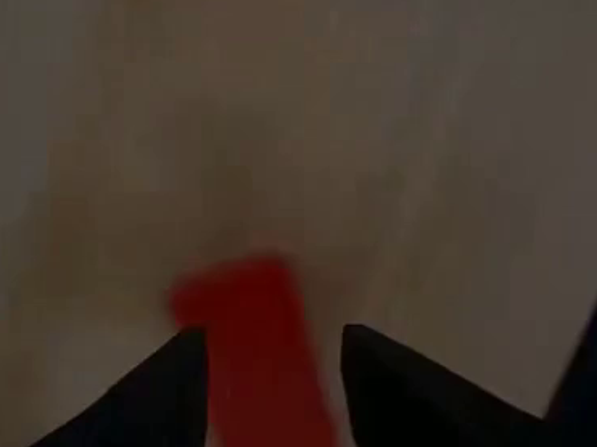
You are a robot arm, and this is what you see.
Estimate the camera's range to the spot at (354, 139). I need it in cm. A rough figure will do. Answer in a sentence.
The range from the camera to the spot at (354, 139) is 14 centimeters.

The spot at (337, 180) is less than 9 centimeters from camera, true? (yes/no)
No.

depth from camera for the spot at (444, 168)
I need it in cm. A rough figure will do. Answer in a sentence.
The camera is separated from the spot at (444, 168) by 15 centimeters.

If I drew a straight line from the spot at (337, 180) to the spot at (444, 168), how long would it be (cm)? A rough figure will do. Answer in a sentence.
The direct distance between the spot at (337, 180) and the spot at (444, 168) works out to 3 centimeters.

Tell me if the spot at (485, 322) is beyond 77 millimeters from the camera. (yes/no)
Yes.

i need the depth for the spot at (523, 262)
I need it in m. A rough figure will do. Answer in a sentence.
The depth of the spot at (523, 262) is 0.16 meters.

